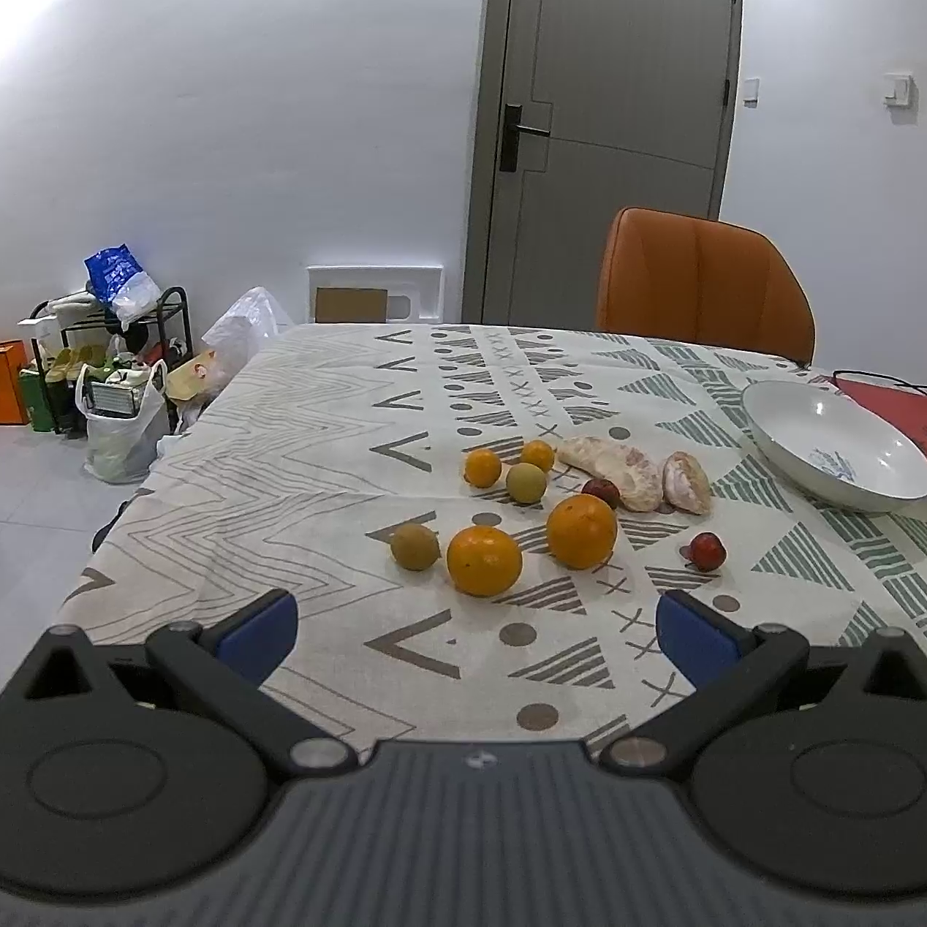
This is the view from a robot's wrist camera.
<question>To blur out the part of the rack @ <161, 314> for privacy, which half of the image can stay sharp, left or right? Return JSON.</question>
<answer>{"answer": "right"}</answer>
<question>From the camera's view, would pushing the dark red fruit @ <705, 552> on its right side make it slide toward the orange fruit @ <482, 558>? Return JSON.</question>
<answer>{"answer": "yes"}</answer>
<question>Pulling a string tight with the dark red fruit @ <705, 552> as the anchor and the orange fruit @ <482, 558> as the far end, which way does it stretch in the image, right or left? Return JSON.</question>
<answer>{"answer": "left"}</answer>
